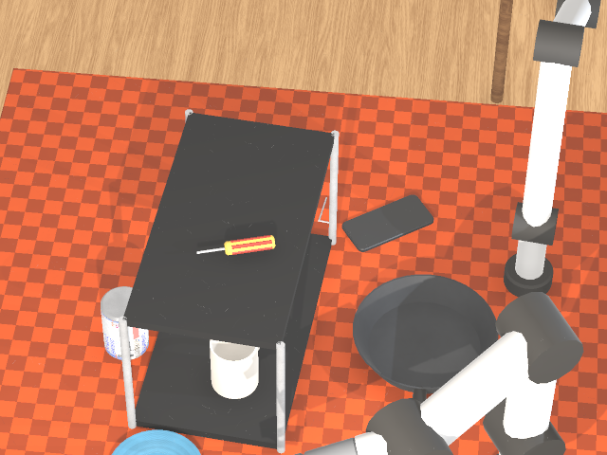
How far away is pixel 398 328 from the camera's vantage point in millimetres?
3624

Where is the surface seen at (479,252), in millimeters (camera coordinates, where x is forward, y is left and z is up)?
(3739, -303, -43)

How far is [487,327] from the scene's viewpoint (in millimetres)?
3595

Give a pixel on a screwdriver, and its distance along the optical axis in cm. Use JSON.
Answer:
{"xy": [246, 245], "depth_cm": 336.0}

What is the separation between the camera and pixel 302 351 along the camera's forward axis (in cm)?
357.8

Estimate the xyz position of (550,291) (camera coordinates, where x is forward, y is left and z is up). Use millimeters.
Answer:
(3683, -419, -108)

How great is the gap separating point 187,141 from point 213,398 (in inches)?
16.49

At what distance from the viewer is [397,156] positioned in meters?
3.88

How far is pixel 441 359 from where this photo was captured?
3581mm

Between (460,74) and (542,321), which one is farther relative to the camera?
(460,74)

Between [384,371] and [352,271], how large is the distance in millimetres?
221

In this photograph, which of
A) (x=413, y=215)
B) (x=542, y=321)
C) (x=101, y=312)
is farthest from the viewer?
(x=413, y=215)

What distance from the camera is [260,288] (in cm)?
333.0

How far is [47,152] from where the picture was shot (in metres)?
3.89

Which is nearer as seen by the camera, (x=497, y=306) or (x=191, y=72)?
(x=497, y=306)

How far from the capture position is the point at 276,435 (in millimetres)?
3466

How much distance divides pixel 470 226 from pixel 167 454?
70.3cm

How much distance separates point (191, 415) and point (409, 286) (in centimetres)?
44.1

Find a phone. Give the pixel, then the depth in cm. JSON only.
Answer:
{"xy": [387, 223], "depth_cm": 377.0}
